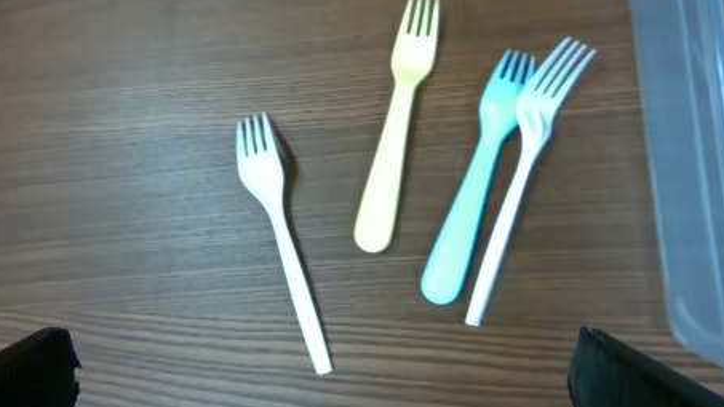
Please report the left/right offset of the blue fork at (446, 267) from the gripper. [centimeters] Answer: right 7.1 cm
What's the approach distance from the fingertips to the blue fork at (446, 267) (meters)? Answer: around 0.174 m
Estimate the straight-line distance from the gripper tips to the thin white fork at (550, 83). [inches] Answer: around 10.2 in
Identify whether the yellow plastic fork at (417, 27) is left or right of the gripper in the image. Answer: right
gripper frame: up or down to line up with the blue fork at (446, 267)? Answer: down
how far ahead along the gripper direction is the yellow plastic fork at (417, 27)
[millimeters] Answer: around 262 mm
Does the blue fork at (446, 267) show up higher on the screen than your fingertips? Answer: yes
